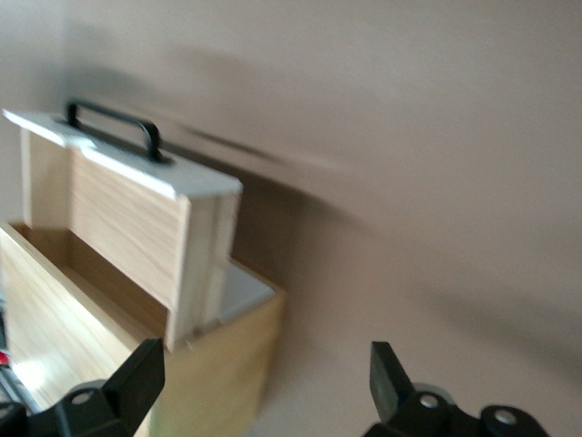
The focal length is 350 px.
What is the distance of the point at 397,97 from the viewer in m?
0.33

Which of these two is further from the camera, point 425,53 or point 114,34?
point 114,34

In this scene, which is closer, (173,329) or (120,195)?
(173,329)

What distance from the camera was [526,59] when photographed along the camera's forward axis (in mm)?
268

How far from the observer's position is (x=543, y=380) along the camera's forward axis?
0.31 metres

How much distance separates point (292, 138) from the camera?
406mm

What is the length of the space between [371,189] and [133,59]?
444 millimetres

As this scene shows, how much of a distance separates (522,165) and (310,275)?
0.25 m

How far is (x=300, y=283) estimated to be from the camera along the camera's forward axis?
445 mm

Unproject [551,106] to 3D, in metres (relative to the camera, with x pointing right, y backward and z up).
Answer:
(0.197, -0.266, 0.087)

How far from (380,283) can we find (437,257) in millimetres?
70

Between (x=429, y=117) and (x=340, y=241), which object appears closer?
(x=429, y=117)

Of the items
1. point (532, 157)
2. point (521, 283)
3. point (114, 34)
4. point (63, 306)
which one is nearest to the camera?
point (532, 157)

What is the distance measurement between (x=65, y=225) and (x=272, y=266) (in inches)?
13.48

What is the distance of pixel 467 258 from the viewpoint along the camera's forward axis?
324 mm

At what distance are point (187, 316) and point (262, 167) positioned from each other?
0.20 m

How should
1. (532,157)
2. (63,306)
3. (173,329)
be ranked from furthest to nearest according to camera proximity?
(63,306)
(173,329)
(532,157)

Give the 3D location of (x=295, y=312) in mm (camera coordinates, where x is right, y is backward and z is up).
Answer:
(2, -460, -121)

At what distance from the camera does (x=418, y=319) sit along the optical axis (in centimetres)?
36.5

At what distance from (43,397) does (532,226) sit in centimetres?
64.2

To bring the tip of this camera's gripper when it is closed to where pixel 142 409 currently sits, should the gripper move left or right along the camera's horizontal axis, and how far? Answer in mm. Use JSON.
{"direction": "left", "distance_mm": 45}

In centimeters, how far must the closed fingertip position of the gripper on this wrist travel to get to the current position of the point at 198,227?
17.4

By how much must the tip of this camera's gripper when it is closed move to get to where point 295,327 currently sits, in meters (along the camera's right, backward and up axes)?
(0.013, -0.302, -0.082)

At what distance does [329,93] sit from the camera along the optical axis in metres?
0.37

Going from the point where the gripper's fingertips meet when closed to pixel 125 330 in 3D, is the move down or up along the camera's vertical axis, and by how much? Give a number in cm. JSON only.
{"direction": "down", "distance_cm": 5.1}

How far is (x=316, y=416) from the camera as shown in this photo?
0.48m

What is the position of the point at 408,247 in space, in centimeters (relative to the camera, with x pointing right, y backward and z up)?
(11.6, -35.5, -2.7)
